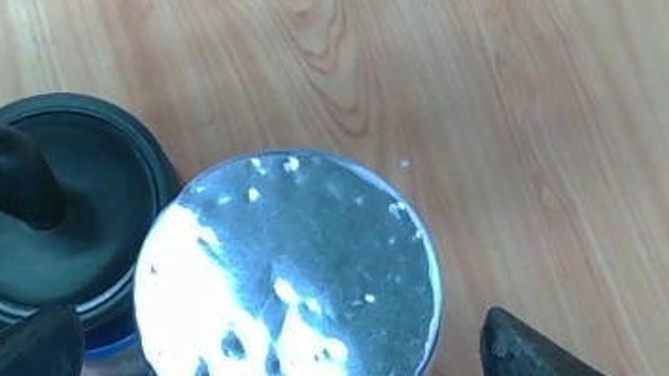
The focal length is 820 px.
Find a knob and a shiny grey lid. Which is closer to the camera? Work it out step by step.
Knob: pixel (50, 216), depth ≈ 18.3 cm
Shiny grey lid: pixel (286, 301), depth ≈ 14.6 cm
Compare the depths: 14.6 < 18.3
Answer: shiny grey lid
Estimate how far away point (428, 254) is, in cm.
14.9
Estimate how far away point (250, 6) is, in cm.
33.1
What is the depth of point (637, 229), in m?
0.303
